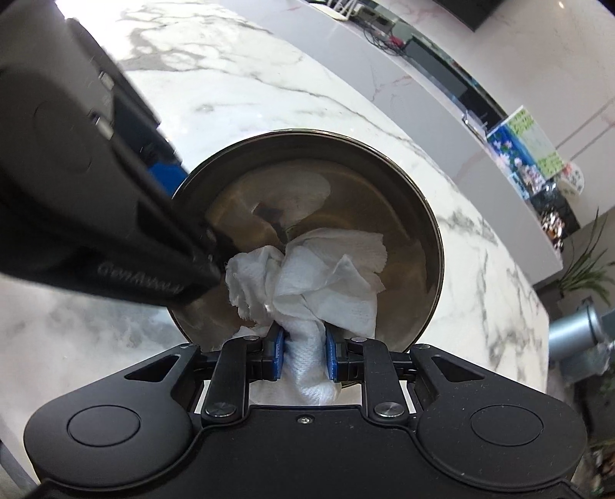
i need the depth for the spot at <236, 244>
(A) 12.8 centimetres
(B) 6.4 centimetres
A
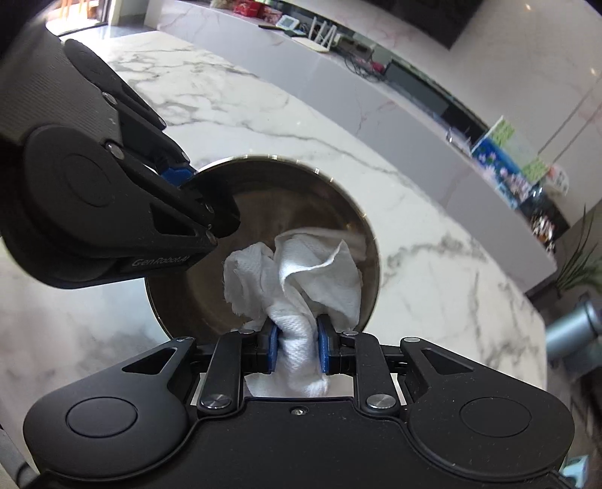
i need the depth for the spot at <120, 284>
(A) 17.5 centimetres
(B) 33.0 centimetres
A
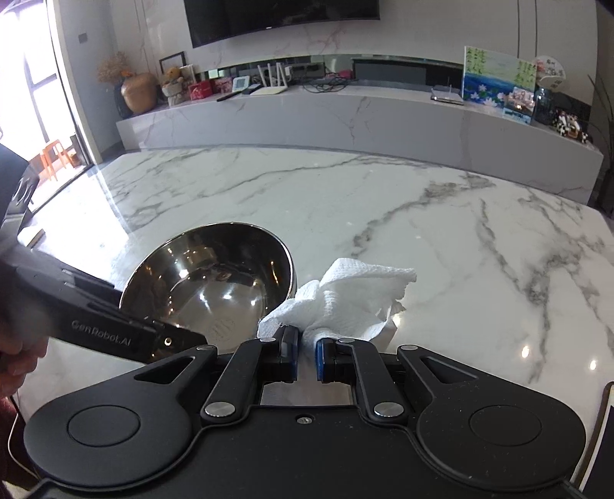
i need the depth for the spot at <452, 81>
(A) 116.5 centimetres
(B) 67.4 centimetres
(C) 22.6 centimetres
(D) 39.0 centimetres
A
